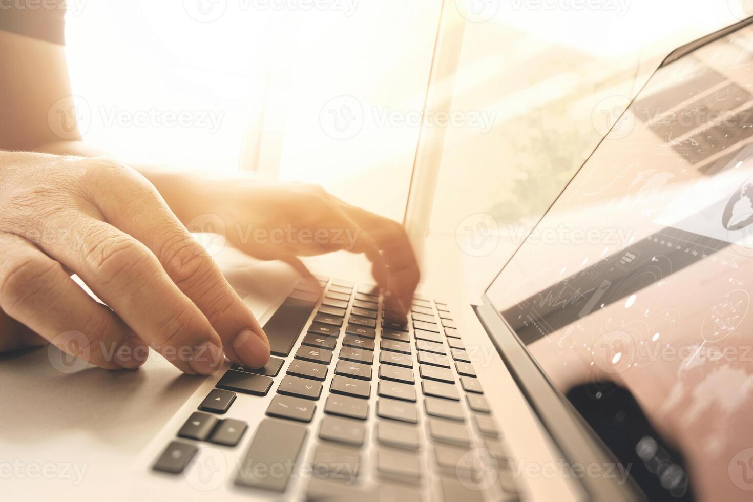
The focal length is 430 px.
### Would you say the spot at (22, 341) is behind the shift key seen at (272, 455), depth-wise, from the camera's view?
yes

### What's the distance from my viewpoint to the spot at (150, 314)?
167mm

### Work out how far the spot at (4, 270) is from the camera's viewpoint.
155mm

### how far the spot at (4, 270) from the shift key seen at (272, 455)
117mm

### What's the spatial distance between the spot at (104, 336) and the spot at (150, 314)?
20mm

### Let me know the depth of the spot at (104, 336).
166mm

